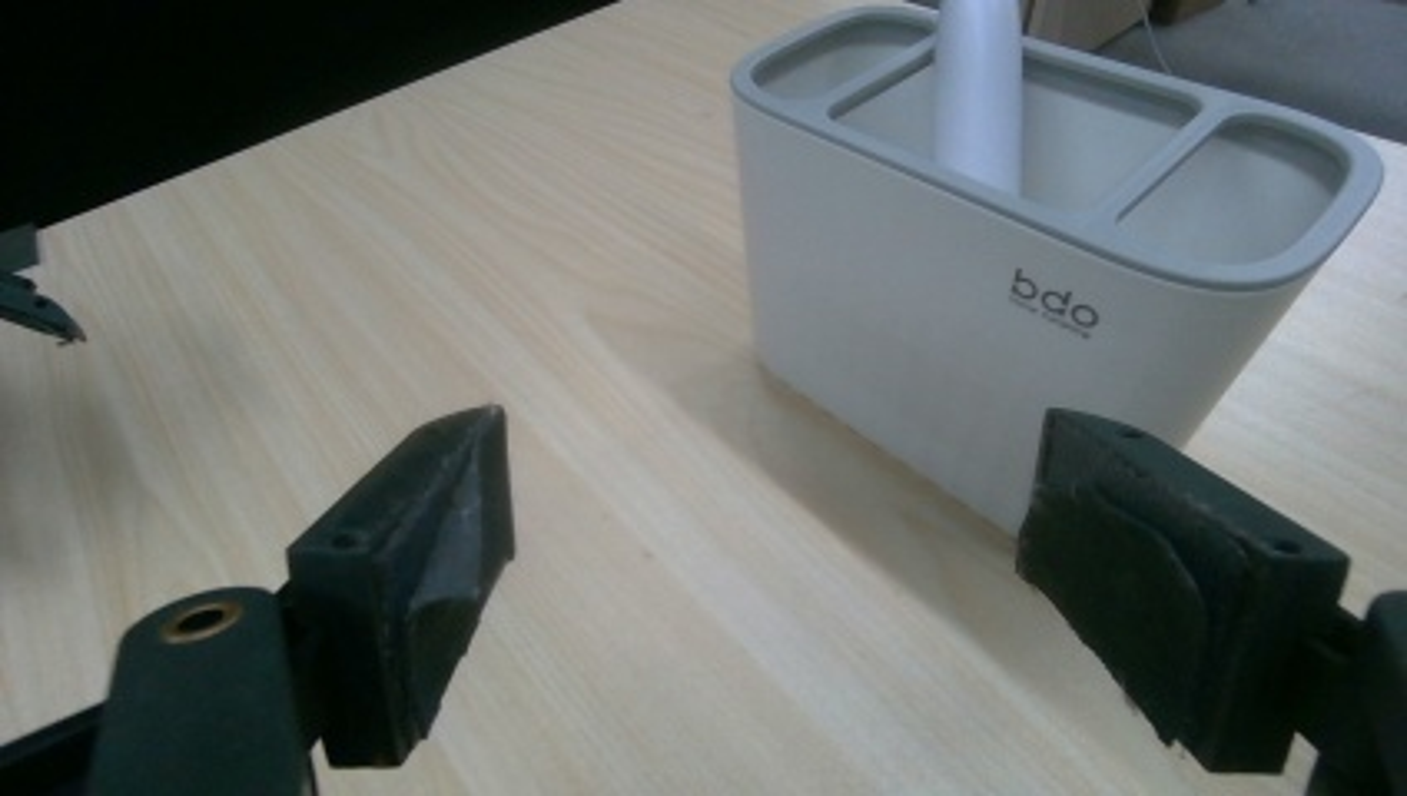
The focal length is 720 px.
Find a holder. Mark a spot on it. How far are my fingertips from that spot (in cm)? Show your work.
Where the fingertips would meet: pixel (759, 439), depth: about 11.2 cm
Holder: pixel (997, 313), depth: about 16.9 cm
Forward = object depth - fingertip depth = 16.9 - 11.2 = 5.7 cm
Right of the fingertips: about 6.0 cm
Down from the fingertips: about -2.6 cm
Total distance = sqrt(forward^2 + right^2 + down^2) = sqrt(5.7^2 + 6.0^2 + (-2.6)^2) = 8.7 cm
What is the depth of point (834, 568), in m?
0.225
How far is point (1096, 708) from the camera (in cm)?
19.2
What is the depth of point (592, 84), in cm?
44.7
